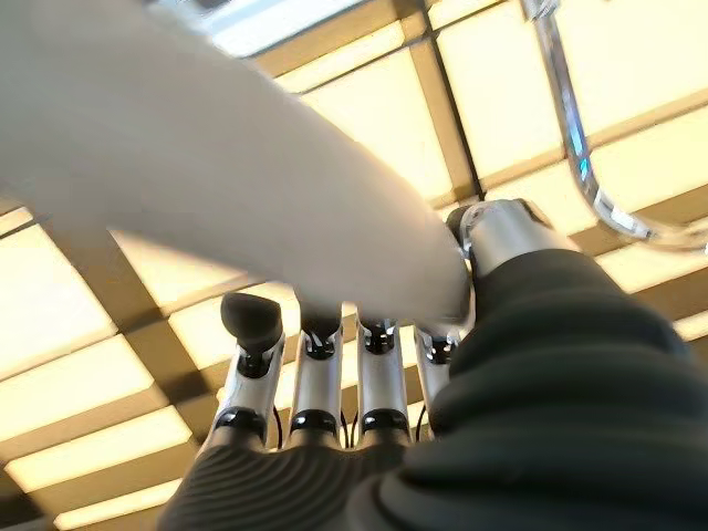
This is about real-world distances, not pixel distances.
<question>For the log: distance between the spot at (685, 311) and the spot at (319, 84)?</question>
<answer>Approximately 0.661 m.</answer>
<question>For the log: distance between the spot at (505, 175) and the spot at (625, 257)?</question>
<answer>Approximately 0.234 m.</answer>
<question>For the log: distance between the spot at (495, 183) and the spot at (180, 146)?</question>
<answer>Approximately 0.497 m.</answer>
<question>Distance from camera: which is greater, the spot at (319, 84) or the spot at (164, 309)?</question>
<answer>The spot at (164, 309).</answer>
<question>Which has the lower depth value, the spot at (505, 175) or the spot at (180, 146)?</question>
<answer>The spot at (180, 146).</answer>
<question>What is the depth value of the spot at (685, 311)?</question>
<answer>Approximately 0.537 m.</answer>
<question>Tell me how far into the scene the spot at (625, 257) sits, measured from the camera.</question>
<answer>Approximately 0.514 m.</answer>
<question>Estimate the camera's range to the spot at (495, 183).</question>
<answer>Approximately 0.479 m.</answer>
